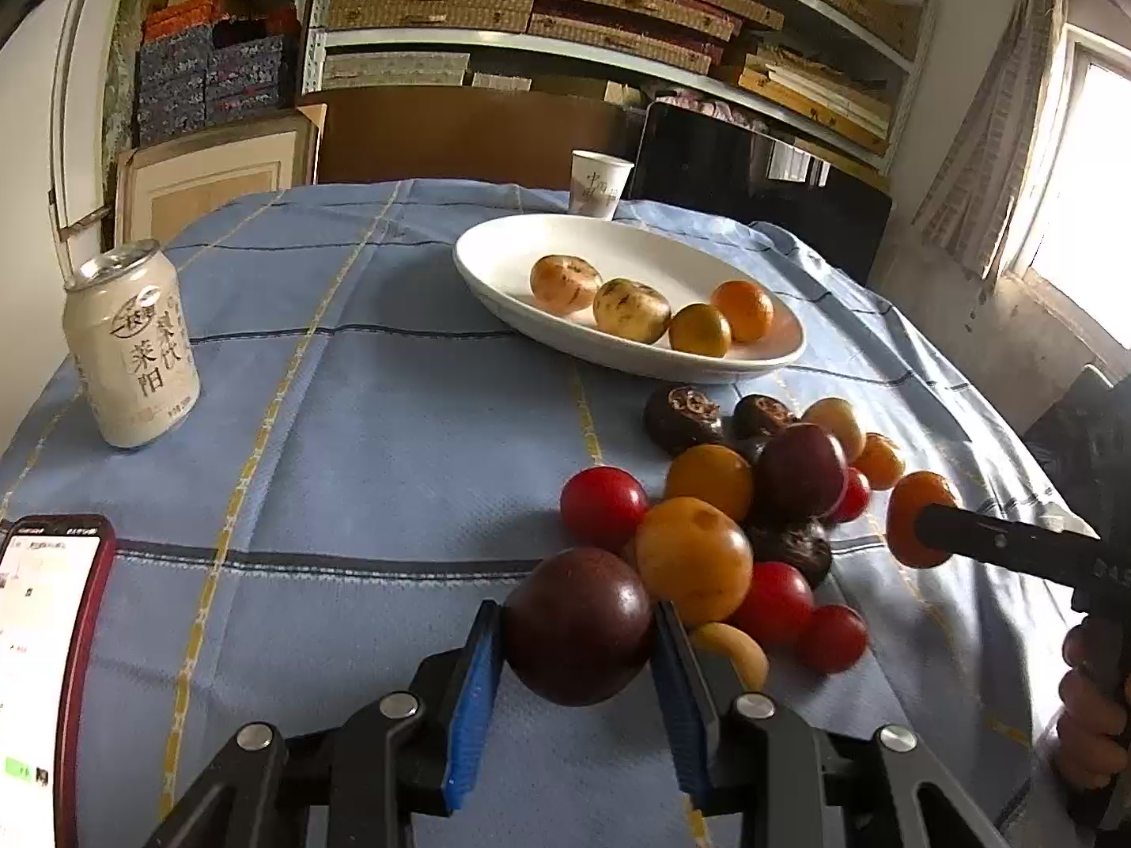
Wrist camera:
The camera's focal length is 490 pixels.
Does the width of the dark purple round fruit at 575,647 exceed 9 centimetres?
Nope.
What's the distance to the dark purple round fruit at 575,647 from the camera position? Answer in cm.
The dark purple round fruit at 575,647 appears at a camera distance of 10.6 centimetres.
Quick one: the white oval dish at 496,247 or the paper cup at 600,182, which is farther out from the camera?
Between the paper cup at 600,182 and the white oval dish at 496,247, the object deeper in the scene is the paper cup.
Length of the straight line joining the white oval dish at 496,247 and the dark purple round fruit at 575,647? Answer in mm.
Measured in 3D, the distance from the white oval dish at 496,247 to the dark purple round fruit at 575,647 is 323 millimetres.
